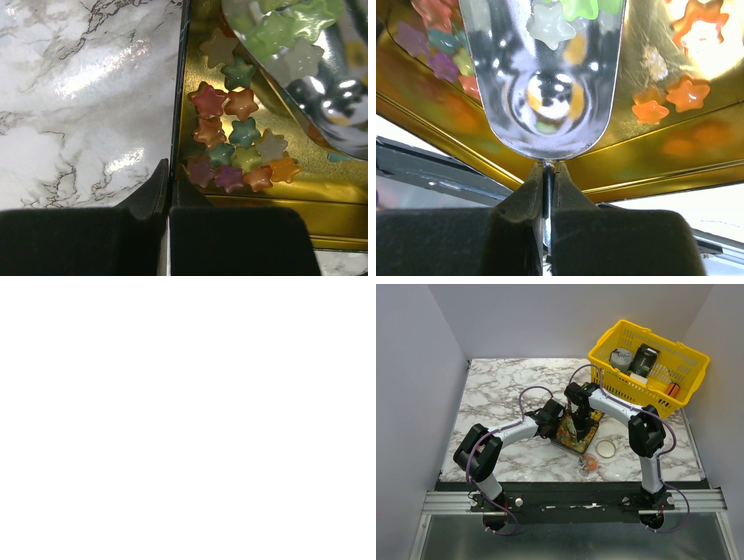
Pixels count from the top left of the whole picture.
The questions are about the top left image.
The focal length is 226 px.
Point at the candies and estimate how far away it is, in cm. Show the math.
Position in the image: (230, 103)
Endpoints: (223, 108), (256, 103)
Span in pixels = sqrt((256 - 223)^2 + (108 - 103)^2) = 33 px
True span ≈ 2.1 cm
Depth = focal length * true span / span in pixels = 226 * 2.1 / 33 = 14.4 cm
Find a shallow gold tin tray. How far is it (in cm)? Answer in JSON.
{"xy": [276, 196], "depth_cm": 17.3}
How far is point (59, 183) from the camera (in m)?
0.174
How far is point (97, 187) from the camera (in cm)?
17.7
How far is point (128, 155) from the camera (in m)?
0.169
